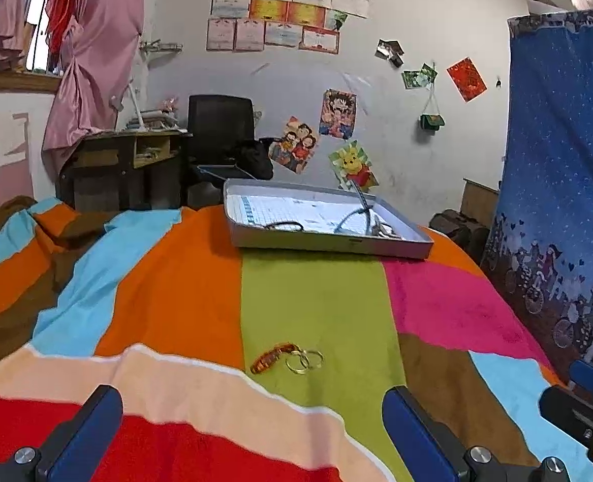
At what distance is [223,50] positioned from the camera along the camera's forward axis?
1.936 meters

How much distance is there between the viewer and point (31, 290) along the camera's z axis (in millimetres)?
464

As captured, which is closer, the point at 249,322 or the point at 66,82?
the point at 249,322

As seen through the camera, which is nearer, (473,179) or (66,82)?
(66,82)

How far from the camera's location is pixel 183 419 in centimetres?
22.5

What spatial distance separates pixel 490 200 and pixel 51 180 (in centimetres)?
207.6

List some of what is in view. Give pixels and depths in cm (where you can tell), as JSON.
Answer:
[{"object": "small orange braided bracelet", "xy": [271, 356]}, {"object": "tray", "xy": [329, 243], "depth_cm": 45.4}, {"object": "striped bedspread", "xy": [165, 291], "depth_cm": 36.1}]

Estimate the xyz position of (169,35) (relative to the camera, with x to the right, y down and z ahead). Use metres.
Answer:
(-0.845, -1.590, 1.830)

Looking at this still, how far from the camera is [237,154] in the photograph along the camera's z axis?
1756 mm

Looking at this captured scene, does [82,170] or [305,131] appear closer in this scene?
[82,170]

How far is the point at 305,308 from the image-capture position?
0.401 meters

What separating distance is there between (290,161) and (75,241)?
70.39 inches

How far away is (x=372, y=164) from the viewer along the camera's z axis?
2.325 meters

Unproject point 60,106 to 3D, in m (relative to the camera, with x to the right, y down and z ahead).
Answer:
(-0.897, -0.607, 0.911)

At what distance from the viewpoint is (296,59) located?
79.55 inches

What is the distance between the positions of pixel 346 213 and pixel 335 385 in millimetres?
391

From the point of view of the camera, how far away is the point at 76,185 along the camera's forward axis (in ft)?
3.533

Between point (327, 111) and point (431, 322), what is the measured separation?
2.048 metres
